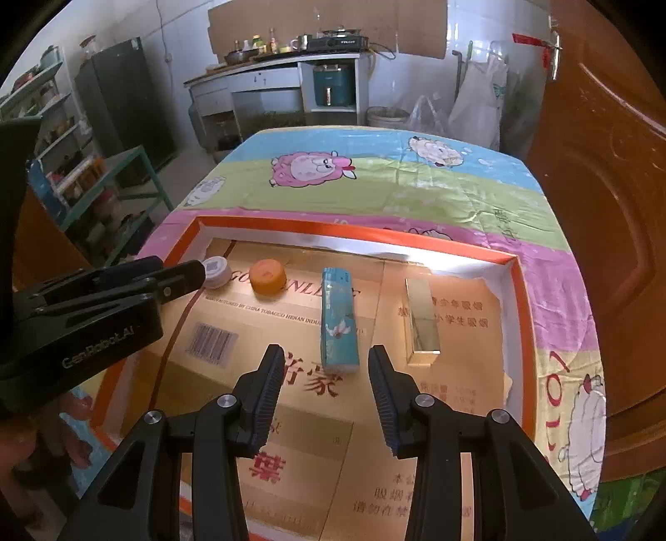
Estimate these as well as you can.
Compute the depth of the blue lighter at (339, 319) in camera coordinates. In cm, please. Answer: around 16.8cm
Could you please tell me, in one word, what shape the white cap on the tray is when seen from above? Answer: Round
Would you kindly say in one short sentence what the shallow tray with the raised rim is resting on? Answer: The tray is on a table covered with a colourful cartoon-print tablecloth.
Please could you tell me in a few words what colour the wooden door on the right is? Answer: Reddish brown
